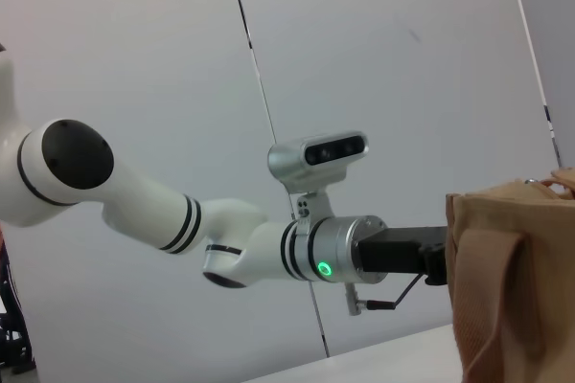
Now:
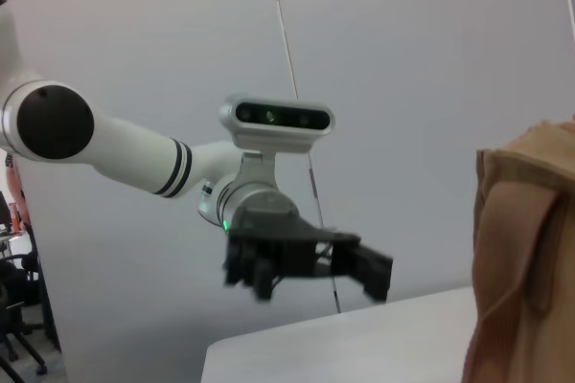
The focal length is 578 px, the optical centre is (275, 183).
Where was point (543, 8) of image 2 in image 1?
[505, 52]
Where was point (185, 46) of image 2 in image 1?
[165, 100]
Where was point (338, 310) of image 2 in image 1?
[328, 354]
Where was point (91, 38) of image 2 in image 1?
[73, 97]
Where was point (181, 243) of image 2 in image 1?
[167, 295]
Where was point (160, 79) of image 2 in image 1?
[142, 134]
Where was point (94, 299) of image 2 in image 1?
[80, 356]
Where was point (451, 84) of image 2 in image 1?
[424, 127]
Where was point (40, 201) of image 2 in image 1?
[24, 259]
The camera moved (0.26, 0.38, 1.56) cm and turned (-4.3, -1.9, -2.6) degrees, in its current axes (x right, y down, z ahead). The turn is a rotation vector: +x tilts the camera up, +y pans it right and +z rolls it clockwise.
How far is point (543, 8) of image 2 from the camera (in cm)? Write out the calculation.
In image 1: (505, 52)
Lens distortion: small
Corrected for the turn = (505, 52) rotated by (4.3, 1.9, 2.6) degrees = (539, 15)
Shift in y = 15 - 8 = 7 px, too small to triangulate
Depth by eye ≈ 84.6 cm
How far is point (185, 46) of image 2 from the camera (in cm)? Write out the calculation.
In image 1: (165, 100)
Lens distortion: small
Corrected for the turn = (165, 100) rotated by (4.3, 1.9, 2.6) degrees = (188, 51)
Shift in y = 51 - 46 = 5 px, too small to triangulate
Depth by eye ≈ 82.0 cm
